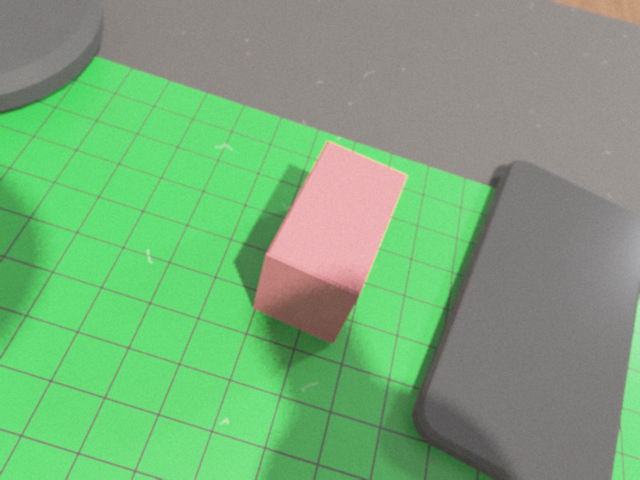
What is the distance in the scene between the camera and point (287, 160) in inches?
9.87

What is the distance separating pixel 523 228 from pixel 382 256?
0.205 ft

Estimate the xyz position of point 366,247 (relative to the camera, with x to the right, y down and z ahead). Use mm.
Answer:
(15, 2, 187)

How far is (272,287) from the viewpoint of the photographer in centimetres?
19.2

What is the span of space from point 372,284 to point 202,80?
0.125 m

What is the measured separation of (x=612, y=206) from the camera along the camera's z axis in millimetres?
263

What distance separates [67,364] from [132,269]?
39mm

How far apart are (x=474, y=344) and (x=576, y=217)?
8.6 centimetres

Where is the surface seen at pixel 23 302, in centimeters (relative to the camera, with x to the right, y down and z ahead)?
(-9.8, 2.1, 19.4)

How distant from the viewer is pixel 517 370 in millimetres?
208

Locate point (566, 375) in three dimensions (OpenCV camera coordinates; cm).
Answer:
(8.9, 4.9, 21.1)

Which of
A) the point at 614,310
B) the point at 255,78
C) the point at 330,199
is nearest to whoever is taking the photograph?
the point at 330,199

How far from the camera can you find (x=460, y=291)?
0.734ft

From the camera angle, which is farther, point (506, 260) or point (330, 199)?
point (506, 260)

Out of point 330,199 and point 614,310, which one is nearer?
point 330,199

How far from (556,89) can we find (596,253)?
0.115 m

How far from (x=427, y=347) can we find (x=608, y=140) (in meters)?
0.169

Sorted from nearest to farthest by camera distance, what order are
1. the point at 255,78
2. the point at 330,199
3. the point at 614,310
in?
the point at 330,199, the point at 614,310, the point at 255,78

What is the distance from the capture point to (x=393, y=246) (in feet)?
0.778

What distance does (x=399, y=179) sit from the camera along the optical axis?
0.205 m

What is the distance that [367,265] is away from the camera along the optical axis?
183mm

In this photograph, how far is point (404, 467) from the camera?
0.190 m

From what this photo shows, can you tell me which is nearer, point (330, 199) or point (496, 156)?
point (330, 199)
